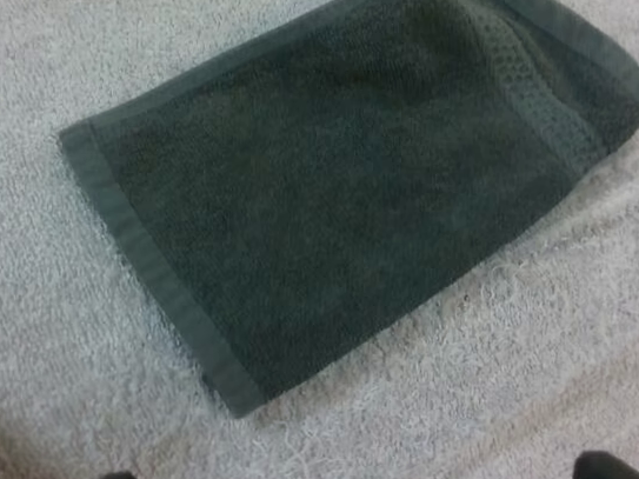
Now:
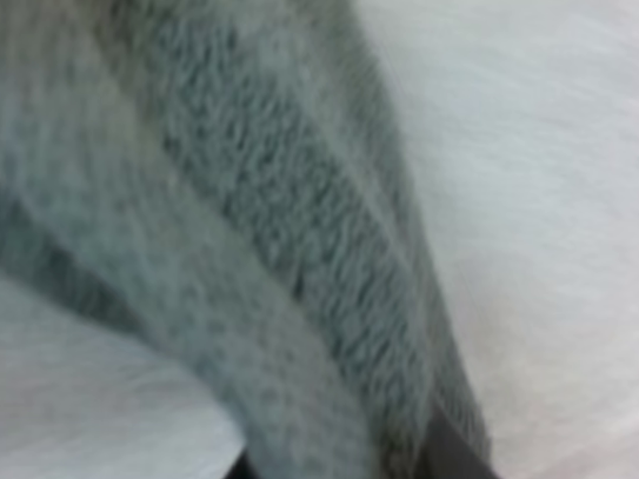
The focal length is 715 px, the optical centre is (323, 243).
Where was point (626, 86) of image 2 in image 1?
out of view
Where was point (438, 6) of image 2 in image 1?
out of view
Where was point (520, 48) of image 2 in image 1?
out of view
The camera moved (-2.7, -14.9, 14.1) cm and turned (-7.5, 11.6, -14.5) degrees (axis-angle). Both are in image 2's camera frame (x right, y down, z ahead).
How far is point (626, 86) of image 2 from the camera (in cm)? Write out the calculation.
Match in image 1: out of view, so can't triangulate
Depth by eye ~ 26.2 cm
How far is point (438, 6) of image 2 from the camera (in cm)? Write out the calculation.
Match in image 1: out of view, so can't triangulate
Depth by eye ~ 21.6 cm
